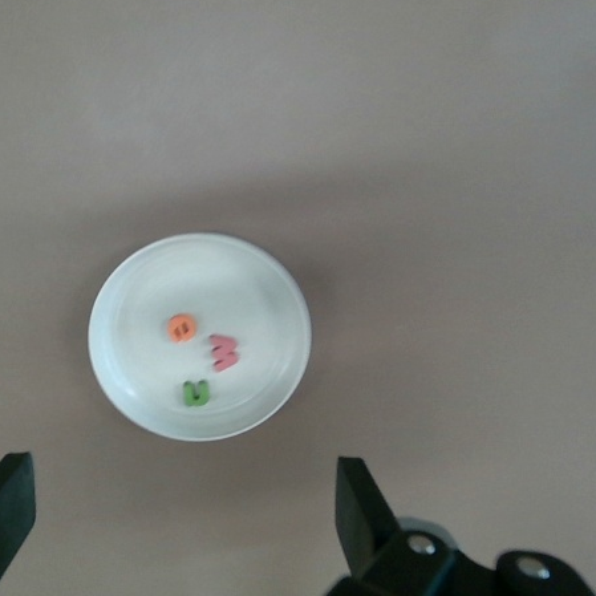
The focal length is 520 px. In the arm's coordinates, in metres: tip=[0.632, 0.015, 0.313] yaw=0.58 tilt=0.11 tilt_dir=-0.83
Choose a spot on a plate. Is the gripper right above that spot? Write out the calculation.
Plate: pixel (142, 304)
Spot straight below the gripper: (202, 269)
Gap right in the image ≈ -0.056 m
Gap up in the image ≈ -0.033 m
Image right, in the arm's axes = (cos(yaw), sin(yaw)) = (cos(0.58), sin(0.58)) = (0.836, 0.548)
Image up, in the arm's axes = (-sin(yaw), cos(yaw)) = (-0.548, 0.836)
Move = gap right × image right + gap up × image up = -0.056 × (0.836, 0.548) + (-0.033) × (-0.548, 0.836) = (-0.029, -0.058) m
Target = tip + move = (0.632, 0.015) + (-0.029, -0.058) = (0.603, -0.043) m
Distance to move = √((-0.029)² + (-0.058)²) = 0.065 m
Lined up (within 0.02 m)? 0.065 ≥ 0.02, so no
